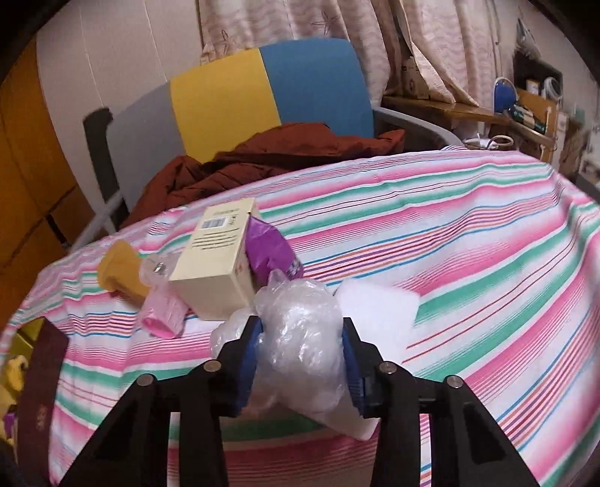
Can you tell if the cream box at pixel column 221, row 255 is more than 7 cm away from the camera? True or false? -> True
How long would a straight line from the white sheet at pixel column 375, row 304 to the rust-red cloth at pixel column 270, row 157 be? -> Approximately 38.0 cm
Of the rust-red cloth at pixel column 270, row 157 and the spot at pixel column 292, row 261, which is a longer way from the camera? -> The rust-red cloth at pixel column 270, row 157
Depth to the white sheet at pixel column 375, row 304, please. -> Approximately 13.8 cm
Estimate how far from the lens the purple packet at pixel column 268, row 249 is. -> Approximately 15.0 cm
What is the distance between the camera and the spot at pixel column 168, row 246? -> Approximately 26.9 cm
